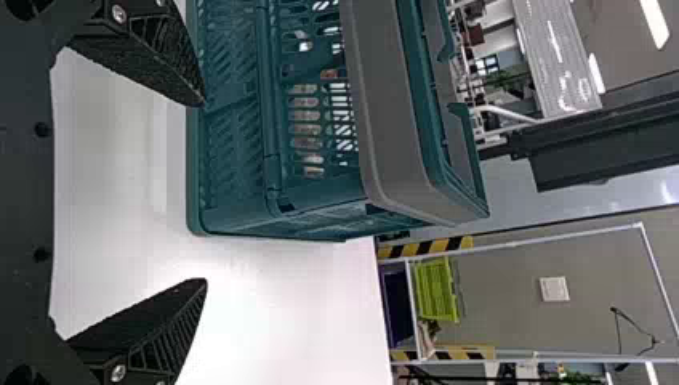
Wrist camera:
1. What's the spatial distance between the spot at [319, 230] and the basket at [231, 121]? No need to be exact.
185 millimeters.
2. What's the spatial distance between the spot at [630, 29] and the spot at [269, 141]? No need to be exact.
5597 millimeters.
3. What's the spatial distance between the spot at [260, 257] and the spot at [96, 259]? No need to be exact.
184 millimeters.
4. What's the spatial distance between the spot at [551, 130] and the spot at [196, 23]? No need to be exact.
1343 millimeters.
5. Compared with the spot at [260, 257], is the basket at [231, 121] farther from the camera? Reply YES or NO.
NO.
